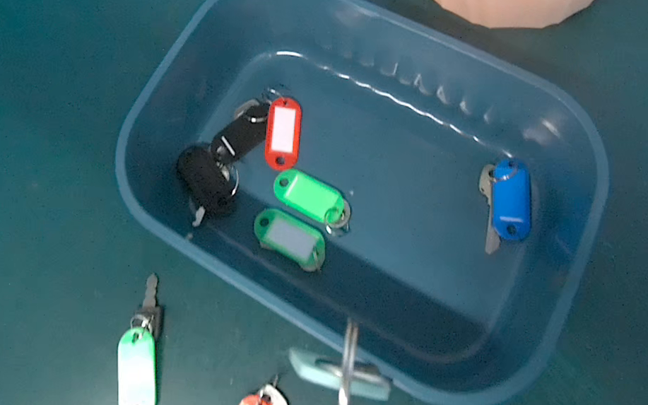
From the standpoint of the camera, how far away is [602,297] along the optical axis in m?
0.290

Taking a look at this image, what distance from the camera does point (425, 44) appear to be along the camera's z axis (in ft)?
0.911

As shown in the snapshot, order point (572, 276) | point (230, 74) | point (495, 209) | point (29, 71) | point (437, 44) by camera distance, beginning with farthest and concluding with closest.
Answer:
point (29, 71)
point (230, 74)
point (495, 209)
point (437, 44)
point (572, 276)

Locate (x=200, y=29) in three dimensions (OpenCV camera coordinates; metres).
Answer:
(-0.074, -0.097, 0.281)

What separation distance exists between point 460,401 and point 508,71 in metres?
0.163

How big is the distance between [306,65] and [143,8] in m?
0.145

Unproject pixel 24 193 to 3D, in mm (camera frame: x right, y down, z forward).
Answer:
(-211, -7, 330)

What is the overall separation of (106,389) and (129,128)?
149mm

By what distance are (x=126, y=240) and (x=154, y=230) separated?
81 millimetres

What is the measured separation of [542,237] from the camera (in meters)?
0.292

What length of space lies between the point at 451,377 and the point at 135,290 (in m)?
0.202

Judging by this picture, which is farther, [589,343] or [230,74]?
[230,74]

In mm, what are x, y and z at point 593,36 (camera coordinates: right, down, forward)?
(192, -111, 341)

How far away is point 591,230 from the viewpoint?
24.2 cm

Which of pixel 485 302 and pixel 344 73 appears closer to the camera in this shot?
pixel 485 302

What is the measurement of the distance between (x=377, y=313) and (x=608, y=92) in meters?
0.213

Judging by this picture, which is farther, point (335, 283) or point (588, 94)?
point (588, 94)

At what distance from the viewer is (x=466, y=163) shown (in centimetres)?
31.7

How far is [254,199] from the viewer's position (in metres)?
0.318

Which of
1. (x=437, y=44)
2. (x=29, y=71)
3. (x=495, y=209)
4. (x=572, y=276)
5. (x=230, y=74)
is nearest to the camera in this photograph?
(x=572, y=276)

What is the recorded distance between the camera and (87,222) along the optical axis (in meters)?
0.321

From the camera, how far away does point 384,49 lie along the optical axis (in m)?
0.297

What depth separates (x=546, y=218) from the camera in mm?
293
